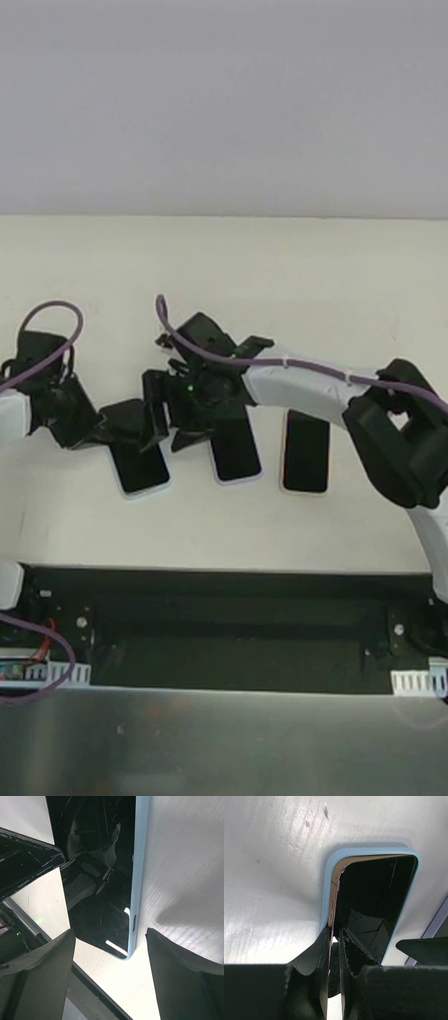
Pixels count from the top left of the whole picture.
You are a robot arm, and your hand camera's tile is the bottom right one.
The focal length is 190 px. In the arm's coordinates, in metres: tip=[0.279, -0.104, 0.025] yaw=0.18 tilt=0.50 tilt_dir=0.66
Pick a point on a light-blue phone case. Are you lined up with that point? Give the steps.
Light-blue phone case: pixel (331, 875)
Going straight down, the gripper lands at: (324, 922)
Offset right in the picture ≈ 0.007 m
Offset up in the picture ≈ 0.043 m
Picture right, in the arm's axes = (cos(yaw), sin(yaw)) = (cos(0.18), sin(0.18)) = (0.984, 0.179)
Picture up, in the arm's axes = (-sin(yaw), cos(yaw)) = (-0.179, 0.984)
Move = offset right × picture right + offset up × picture up = 0.007 × (0.984, 0.179) + 0.043 × (-0.179, 0.984) = (-0.001, 0.044) m
Goal = tip + move = (0.279, -0.104) + (-0.001, 0.044) = (0.278, -0.060) m
Distance to move = √((-0.001)² + 0.044²) = 0.044 m
Lined up (within 0.02 m)? 0.044 ≥ 0.02, so no
